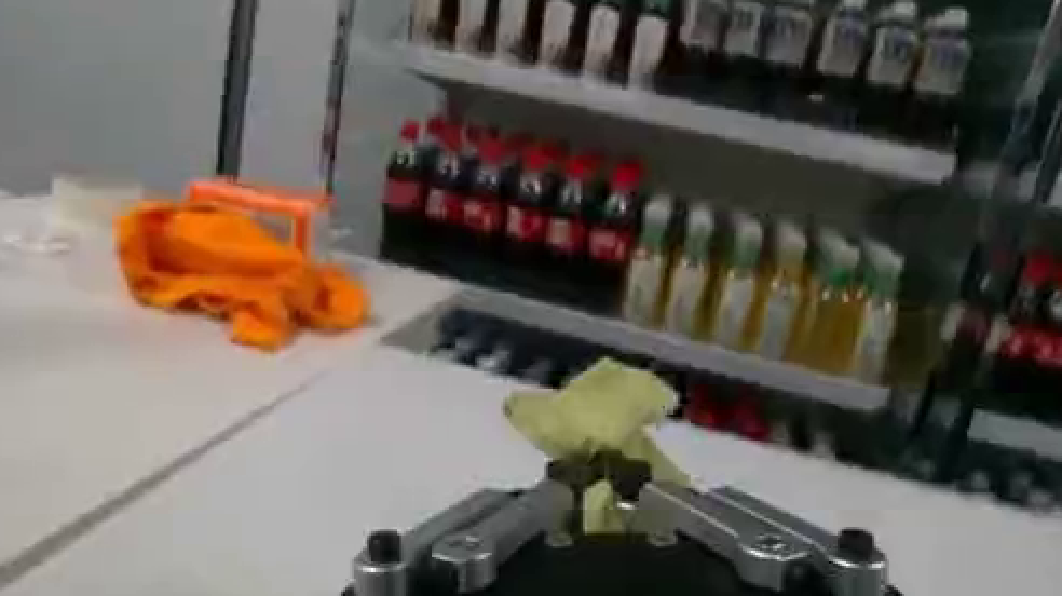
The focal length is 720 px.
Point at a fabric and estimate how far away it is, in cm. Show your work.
Location: (203, 262)
Opposite edges: (118, 228), (358, 325)
Size in pixels = √((358 − 118)² + (325 − 228)²) = 259 px
Actual size ≈ 24.2 cm
Distance = focal length × actual size / size in pixels = 720 × 24.2 / 259 = 67.3 cm
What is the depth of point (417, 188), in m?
1.185
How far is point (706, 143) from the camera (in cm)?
137.4
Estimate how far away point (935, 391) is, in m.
1.005
